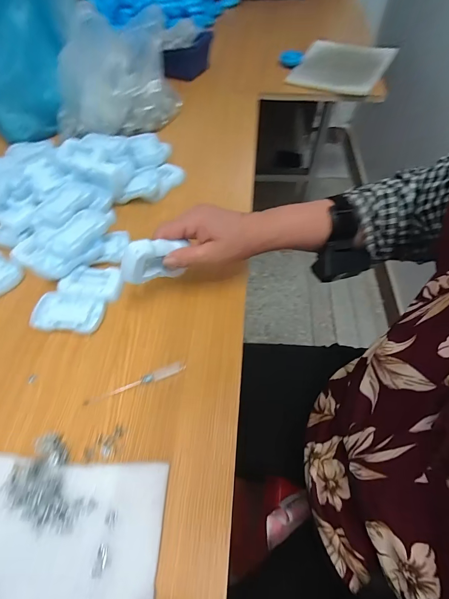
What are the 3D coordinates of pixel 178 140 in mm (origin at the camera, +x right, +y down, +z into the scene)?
(-170, -565, 1213)

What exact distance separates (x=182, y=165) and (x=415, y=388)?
129.3 cm

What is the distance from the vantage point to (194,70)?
0.92 m

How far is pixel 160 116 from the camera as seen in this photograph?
71.8 cm

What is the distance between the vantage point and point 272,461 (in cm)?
47.1

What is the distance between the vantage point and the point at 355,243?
40.8 centimetres

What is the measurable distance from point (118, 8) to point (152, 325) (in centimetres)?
114.0

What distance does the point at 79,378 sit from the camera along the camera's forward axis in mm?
352

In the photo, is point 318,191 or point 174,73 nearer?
point 174,73

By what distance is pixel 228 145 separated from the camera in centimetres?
137.3

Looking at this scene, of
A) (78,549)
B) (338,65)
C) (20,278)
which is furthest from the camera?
(338,65)

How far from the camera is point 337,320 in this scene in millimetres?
1361

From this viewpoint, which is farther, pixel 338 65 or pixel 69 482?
pixel 338 65

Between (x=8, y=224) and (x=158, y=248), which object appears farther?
(x=8, y=224)

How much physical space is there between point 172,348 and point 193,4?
1.16 m

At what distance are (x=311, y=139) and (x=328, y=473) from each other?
222.3 cm

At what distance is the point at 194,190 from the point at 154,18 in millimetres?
581

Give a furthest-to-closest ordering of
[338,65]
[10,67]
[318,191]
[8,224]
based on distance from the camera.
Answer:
[318,191]
[338,65]
[10,67]
[8,224]

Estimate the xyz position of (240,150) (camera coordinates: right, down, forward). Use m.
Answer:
(0.061, -0.616, 1.417)

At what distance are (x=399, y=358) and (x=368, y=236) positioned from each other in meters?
0.18

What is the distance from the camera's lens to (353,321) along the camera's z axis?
134.4 cm

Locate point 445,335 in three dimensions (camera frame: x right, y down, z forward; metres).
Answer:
(0.167, 0.029, 0.243)

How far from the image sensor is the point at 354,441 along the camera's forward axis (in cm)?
29.8
